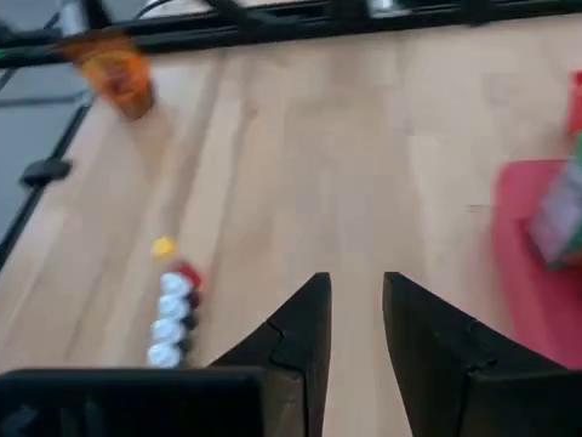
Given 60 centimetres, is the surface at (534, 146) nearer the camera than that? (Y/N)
Y

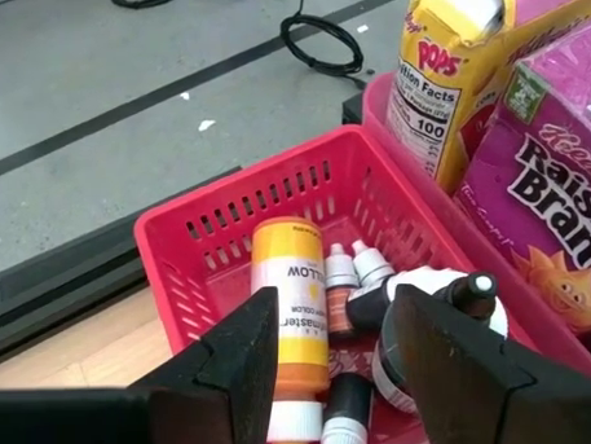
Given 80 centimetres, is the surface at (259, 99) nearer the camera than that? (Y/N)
N

